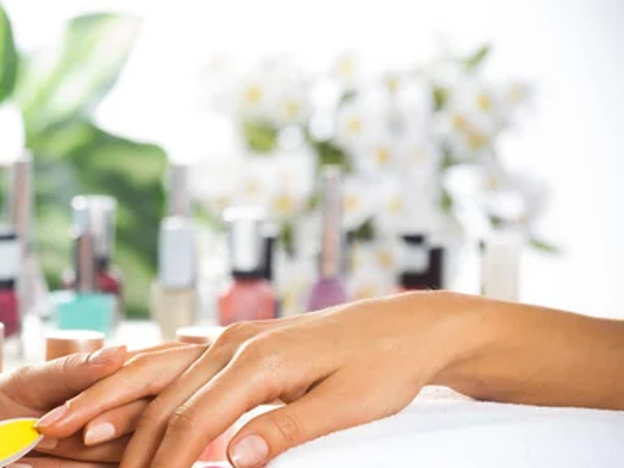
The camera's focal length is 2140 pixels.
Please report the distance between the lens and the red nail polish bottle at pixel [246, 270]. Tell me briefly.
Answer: Approximately 1.24 m.
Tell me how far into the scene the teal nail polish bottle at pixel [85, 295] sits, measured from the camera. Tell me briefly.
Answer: Its depth is about 1.27 m.
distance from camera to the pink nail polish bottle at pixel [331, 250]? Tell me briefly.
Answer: 1.28 m or so.
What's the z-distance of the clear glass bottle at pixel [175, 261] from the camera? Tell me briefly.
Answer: I'd estimate 1.27 m.
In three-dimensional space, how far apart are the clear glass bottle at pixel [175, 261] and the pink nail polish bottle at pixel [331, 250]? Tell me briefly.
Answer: roughly 0.10 m
